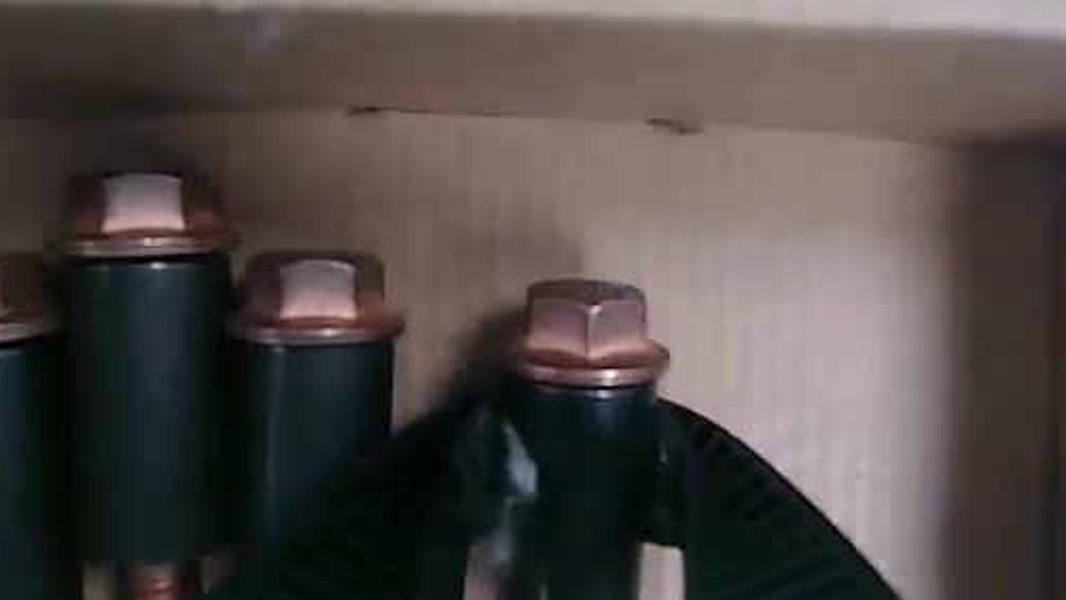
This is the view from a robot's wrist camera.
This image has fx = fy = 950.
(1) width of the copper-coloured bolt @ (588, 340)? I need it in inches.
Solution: 0.6
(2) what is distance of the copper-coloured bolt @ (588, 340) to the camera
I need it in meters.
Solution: 0.110
